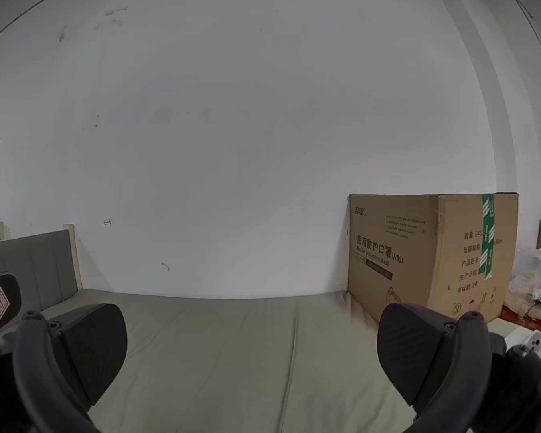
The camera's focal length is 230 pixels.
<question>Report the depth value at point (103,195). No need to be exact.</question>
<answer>Around 38 in</answer>
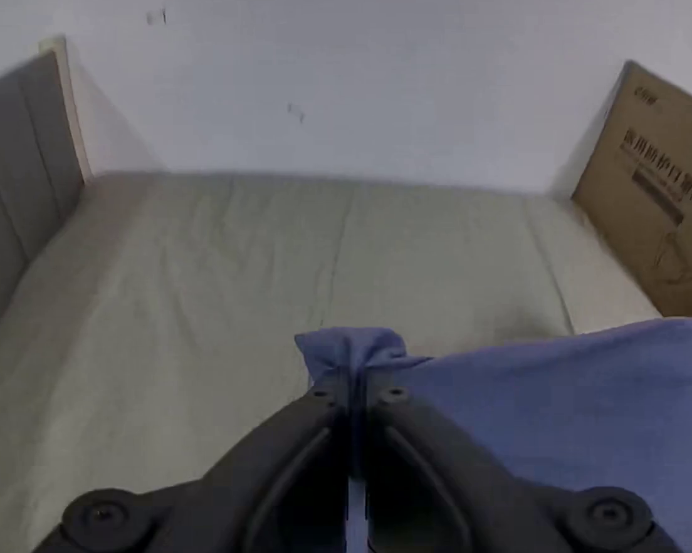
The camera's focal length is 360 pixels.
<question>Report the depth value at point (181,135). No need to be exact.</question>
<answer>Around 31 in</answer>
